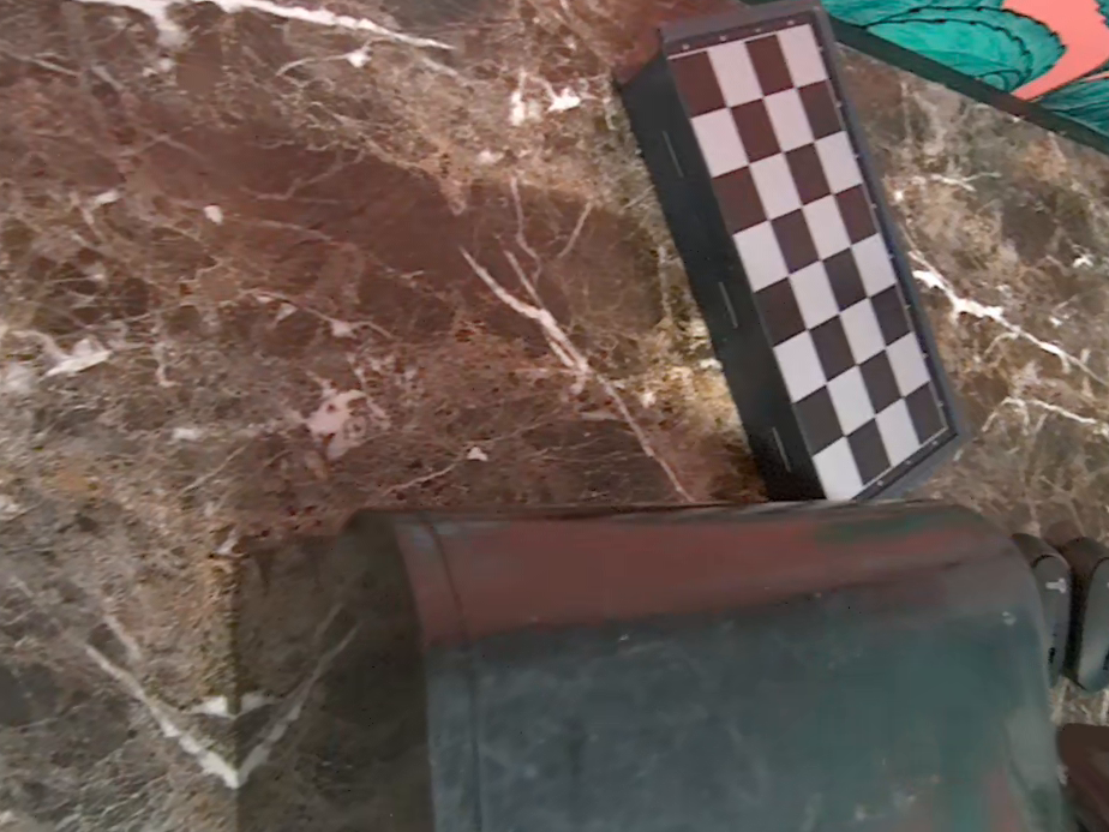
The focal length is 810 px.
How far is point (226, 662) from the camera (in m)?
0.296
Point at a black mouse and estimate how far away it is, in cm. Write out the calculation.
Location: (1096, 576)
Edge pixels: (1091, 539), (1097, 689)
Apparent span = √((1097 - 1091)² + (689 - 539)²) = 150 px
Real span ≈ 9.4 cm
Depth = focal length × real span / apparent span = 810 × 9.4 / 150 = 50.8 cm
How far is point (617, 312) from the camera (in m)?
0.400
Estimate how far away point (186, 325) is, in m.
0.301
